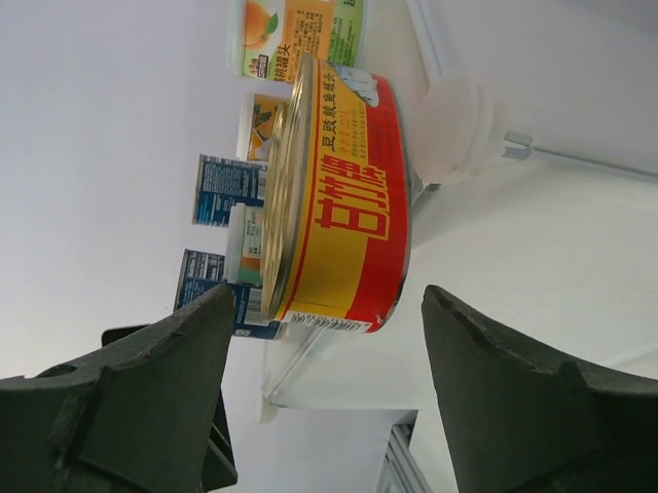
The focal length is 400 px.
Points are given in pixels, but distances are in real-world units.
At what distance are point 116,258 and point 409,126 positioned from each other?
21.91 inches

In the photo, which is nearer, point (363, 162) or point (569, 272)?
point (363, 162)

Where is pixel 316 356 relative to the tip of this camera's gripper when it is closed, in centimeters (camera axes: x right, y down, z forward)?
(-1.0, 6.7, 15.6)

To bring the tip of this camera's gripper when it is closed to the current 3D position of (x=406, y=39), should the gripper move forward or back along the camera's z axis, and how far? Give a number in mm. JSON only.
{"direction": "forward", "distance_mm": 26}

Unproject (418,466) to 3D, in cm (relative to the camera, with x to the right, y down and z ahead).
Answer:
(15.3, 38.9, 70.3)

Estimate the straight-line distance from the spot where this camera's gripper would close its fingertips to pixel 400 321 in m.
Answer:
0.12

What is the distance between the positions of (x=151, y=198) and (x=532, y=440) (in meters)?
0.59

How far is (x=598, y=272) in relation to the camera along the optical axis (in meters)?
0.21

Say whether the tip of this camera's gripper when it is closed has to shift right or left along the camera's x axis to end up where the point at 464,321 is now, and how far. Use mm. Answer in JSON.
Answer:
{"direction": "right", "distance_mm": 36}

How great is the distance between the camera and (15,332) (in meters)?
0.59

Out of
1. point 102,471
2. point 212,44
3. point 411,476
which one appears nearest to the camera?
point 102,471

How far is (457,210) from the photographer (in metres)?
0.16

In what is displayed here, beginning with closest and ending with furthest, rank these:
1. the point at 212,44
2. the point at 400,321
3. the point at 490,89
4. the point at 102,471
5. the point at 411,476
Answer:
the point at 102,471
the point at 490,89
the point at 400,321
the point at 212,44
the point at 411,476

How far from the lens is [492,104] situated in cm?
11.4

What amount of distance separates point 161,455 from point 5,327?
668 millimetres

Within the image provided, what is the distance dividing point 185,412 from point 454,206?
0.380 ft

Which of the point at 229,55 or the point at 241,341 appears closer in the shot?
the point at 229,55

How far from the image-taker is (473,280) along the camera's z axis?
0.687 feet

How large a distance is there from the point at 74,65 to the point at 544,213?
0.58 m

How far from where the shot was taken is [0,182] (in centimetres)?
53.0

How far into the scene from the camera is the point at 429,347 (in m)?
0.14

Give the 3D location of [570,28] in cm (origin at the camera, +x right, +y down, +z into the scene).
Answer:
(12.2, -11.2, 20.4)

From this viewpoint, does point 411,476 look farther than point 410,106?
Yes

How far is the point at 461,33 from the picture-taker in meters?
0.17

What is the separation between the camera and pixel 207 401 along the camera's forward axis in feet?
0.39

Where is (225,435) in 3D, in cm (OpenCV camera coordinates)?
(-7.2, 12.8, 26.9)

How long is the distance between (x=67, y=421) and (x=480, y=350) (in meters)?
0.08
